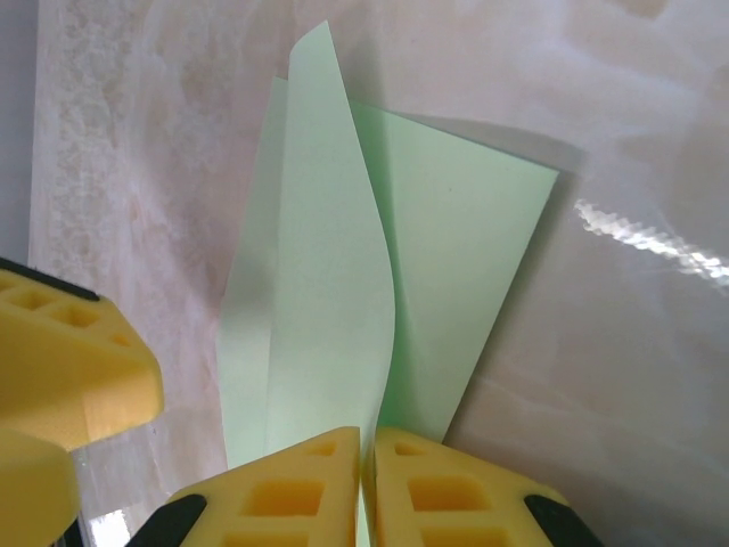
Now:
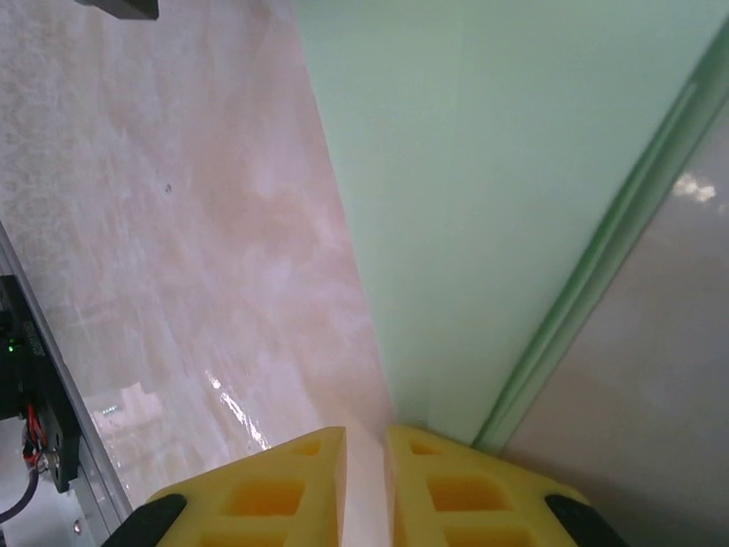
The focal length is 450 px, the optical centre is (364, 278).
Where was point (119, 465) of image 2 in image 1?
out of view
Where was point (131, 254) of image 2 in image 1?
[127, 457]
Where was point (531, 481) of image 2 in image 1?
on the gripper
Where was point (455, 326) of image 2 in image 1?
out of view
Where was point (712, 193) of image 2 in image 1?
out of view
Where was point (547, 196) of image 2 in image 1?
out of view
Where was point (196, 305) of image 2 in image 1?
hidden
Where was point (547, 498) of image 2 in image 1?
on the gripper
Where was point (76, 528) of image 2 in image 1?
out of view
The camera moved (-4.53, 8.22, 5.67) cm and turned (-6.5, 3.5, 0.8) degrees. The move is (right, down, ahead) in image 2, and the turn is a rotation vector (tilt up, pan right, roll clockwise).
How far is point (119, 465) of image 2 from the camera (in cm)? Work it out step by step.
In image 1: out of view, so can't triangulate
Depth by eye: about 23.3 cm
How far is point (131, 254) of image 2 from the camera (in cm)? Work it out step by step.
In image 1: (127, 457)
Lens distortion: small
Without the rotation = (127, 457) rotated by (6.5, -3.5, -0.8) degrees = (103, 409)
Parallax in y = 409 - 254 = 155 px
Pixels from centre = 409 - 278 = 131 px
Depth = (focal length * move down - pixels from centre * move ahead) / parallax = (450 * 8.22 - 131 * 5.67) / 155 = (3699 - 742.77) / 155 = 2956.23 / 155 = 19.1 cm
